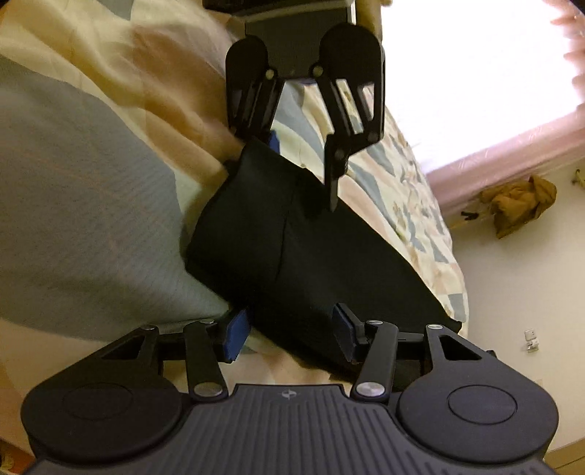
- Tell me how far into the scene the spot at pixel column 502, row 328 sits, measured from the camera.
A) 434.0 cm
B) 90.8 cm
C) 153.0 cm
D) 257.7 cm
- C
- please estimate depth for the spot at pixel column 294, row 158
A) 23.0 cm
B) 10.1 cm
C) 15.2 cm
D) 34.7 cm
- A
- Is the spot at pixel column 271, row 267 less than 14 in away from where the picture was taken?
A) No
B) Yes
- B
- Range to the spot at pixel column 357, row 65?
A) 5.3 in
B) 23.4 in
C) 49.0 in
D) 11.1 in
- A
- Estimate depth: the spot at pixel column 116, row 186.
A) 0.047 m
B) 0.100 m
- B
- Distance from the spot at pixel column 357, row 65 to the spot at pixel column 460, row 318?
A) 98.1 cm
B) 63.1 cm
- A
